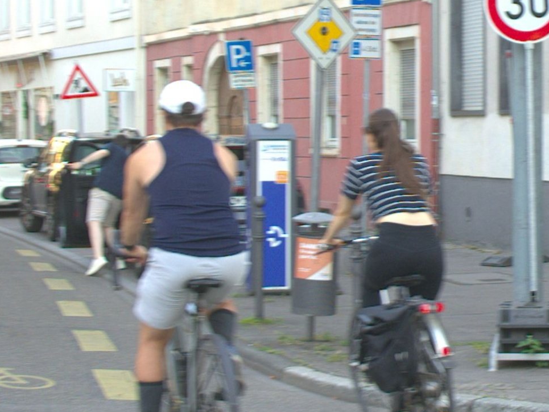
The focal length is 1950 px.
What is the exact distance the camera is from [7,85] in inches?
2301

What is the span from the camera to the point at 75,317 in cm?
1743

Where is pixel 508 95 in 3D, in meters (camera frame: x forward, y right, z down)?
(25.01, 3.02, -1.41)

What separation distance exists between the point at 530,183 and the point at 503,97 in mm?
1714

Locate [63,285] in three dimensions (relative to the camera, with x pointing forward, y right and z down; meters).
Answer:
(20.93, -2.24, 0.84)

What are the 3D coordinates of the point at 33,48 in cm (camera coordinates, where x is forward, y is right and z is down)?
(5571, -685, -445)

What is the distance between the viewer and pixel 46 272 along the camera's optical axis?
22.6 metres

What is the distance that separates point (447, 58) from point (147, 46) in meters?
18.8

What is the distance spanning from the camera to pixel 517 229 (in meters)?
25.0

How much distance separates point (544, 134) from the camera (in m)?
23.6

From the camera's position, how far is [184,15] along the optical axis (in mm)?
42303

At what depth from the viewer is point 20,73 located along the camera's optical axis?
188ft

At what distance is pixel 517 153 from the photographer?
24913 mm

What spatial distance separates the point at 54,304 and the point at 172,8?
25.4 m

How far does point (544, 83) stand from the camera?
24.0 m
